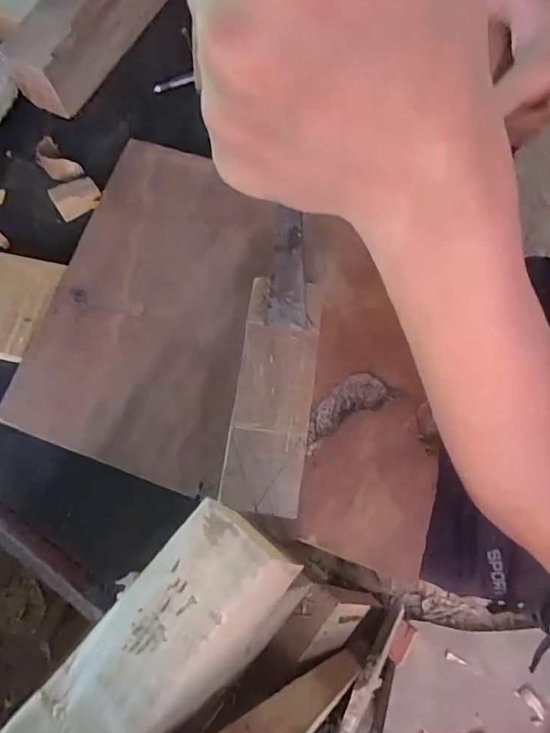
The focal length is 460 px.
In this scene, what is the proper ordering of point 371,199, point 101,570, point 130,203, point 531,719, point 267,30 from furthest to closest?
point 531,719 → point 130,203 → point 101,570 → point 371,199 → point 267,30

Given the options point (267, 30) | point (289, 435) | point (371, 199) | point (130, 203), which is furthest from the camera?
point (130, 203)

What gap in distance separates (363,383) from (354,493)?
0.07 m

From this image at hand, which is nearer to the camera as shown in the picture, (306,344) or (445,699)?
(306,344)

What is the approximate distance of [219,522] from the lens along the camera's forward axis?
0.18m

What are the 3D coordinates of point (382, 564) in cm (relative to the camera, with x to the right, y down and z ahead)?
(5.9, 10.9, 24.3)

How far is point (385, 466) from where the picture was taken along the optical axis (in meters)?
0.26

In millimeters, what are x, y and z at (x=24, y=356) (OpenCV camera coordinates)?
(-158, -5, 297)

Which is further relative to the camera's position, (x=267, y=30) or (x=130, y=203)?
(x=130, y=203)

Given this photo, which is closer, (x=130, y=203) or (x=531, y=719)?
(x=130, y=203)

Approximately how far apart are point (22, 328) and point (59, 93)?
0.18 m

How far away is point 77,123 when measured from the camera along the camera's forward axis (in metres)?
0.38

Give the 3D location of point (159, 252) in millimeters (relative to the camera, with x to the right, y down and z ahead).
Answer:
(-76, -74, 315)

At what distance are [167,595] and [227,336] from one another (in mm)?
158

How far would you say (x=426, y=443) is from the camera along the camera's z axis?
0.872ft

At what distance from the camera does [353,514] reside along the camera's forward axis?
0.836ft

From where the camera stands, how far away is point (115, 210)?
0.33 m

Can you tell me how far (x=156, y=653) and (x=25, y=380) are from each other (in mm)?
190

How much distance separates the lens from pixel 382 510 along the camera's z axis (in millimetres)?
255

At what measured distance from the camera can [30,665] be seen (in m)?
0.88

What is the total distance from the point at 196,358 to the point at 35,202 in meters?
0.18

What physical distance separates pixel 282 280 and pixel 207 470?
11.6 cm

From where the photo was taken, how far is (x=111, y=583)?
0.27 m
